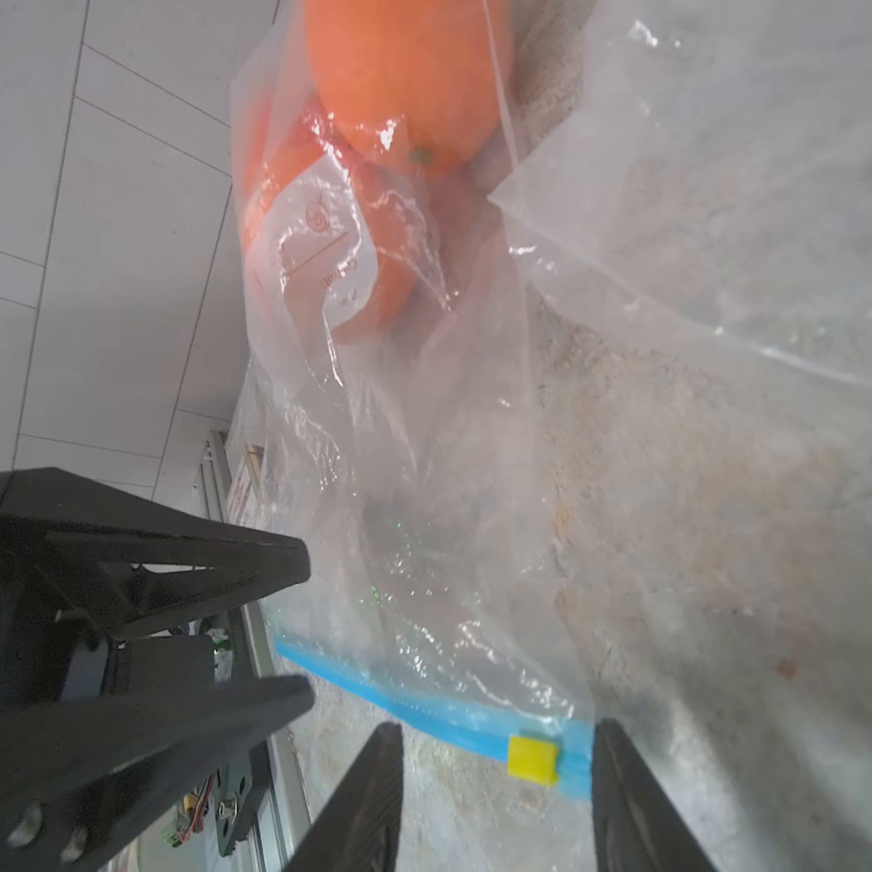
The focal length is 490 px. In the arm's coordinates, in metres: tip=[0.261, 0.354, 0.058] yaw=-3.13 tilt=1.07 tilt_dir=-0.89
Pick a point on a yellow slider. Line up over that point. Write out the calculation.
Yellow slider: at (533, 759)
Where the gripper would land: (641, 705)
Gap right in the picture ≈ -0.029 m
Gap up in the picture ≈ -0.016 m
Picture right, in the arm's axes = (cos(yaw), sin(yaw)) = (cos(-3.13), sin(-3.13)) = (-1.000, -0.012)
Picture up, in the arm's axes = (-sin(yaw), cos(yaw)) = (0.012, -1.000)
Move = gap right × picture right + gap up × picture up = -0.029 × (-1.000, -0.012) + (-0.016) × (0.012, -1.000) = (0.029, 0.016) m
New position = tip + move = (0.261, 0.354) + (0.029, 0.016) = (0.290, 0.370) m
Length of the move = √(0.029² + 0.016²) = 0.033 m
Lined up to begin with (within 0.02 m)? 0.033 ≥ 0.02, so no
